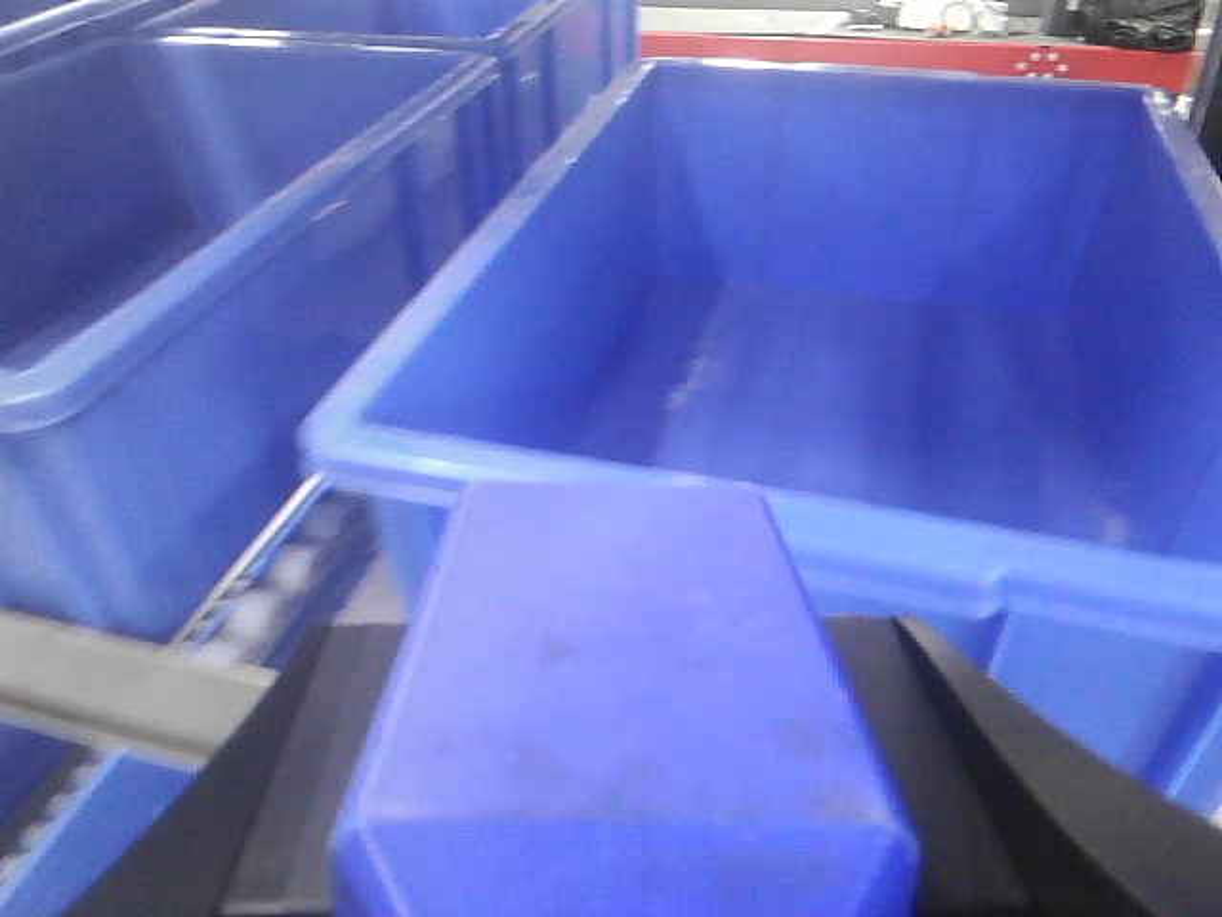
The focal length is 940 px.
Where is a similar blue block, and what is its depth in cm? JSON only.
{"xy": [621, 726], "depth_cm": 7.3}
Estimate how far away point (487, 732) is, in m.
0.073
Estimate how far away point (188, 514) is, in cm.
47.7
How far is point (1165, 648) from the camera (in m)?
0.286
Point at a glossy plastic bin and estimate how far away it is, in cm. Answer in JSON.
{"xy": [176, 295], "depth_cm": 43.1}
